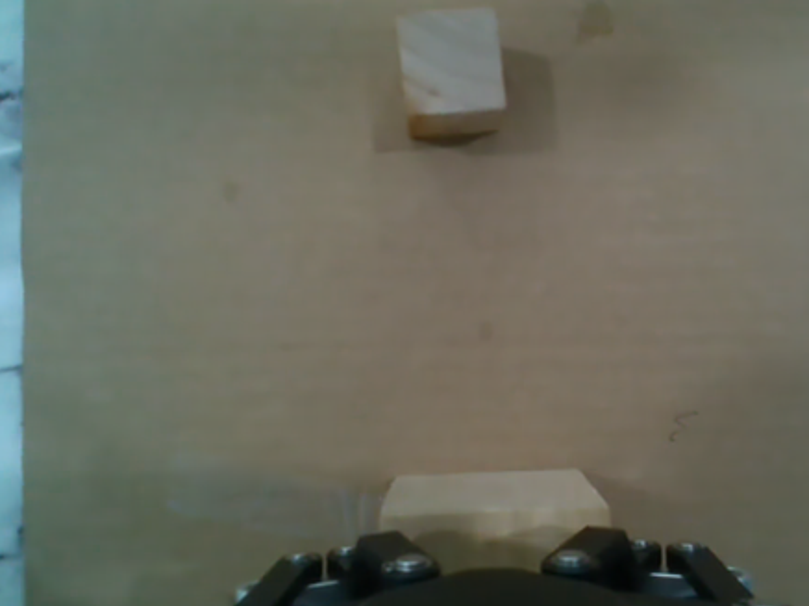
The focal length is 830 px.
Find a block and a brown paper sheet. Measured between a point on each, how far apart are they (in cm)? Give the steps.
Block: at (448, 39), depth: about 24.8 cm
Brown paper sheet: at (345, 306), depth: about 27.2 cm
Offset across the image: about 8.6 cm
Depth offset = 27.2 - 24.8 = 2.4 cm
Distance = sqrt(offset across the image^2 + depth offset^2) = sqrt(8.6^2 + 2.4^2) = 8.9 cm
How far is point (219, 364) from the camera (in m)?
0.268
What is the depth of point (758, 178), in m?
0.286
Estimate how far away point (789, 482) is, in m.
0.283
